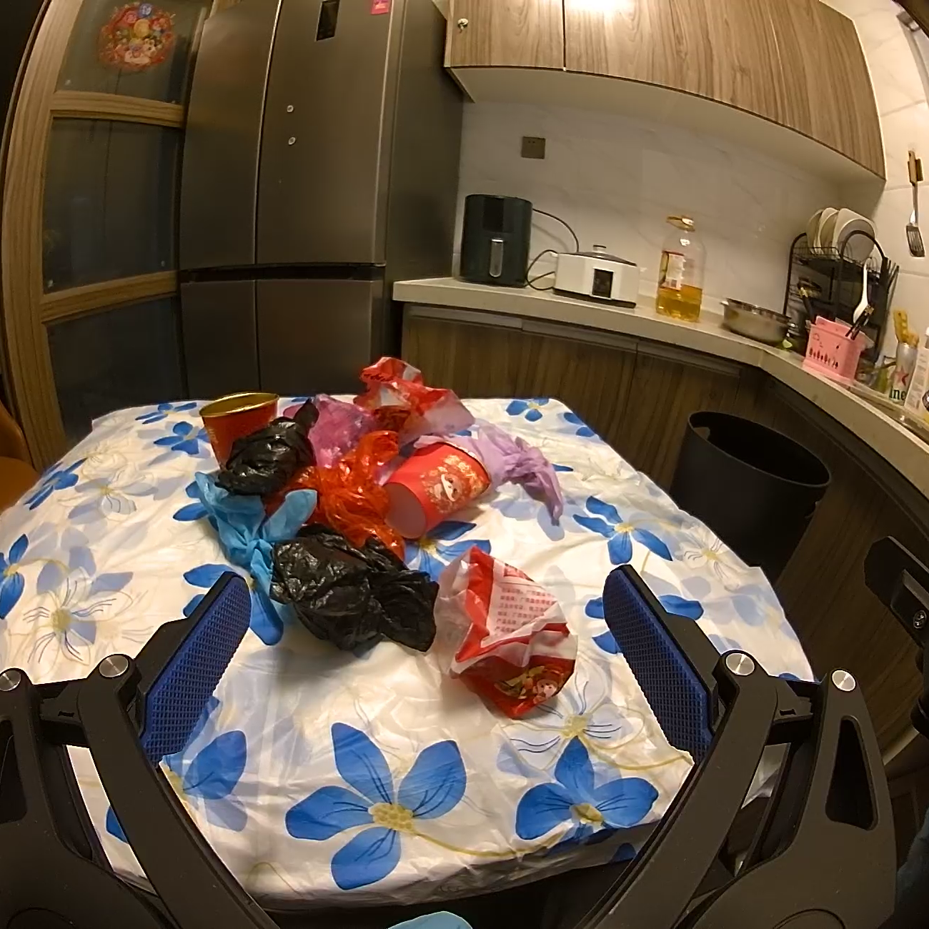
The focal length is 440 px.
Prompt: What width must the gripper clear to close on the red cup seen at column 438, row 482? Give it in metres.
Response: 0.060

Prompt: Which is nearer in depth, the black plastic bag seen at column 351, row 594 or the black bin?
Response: black plastic bag

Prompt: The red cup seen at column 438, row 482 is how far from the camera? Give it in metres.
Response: 0.347

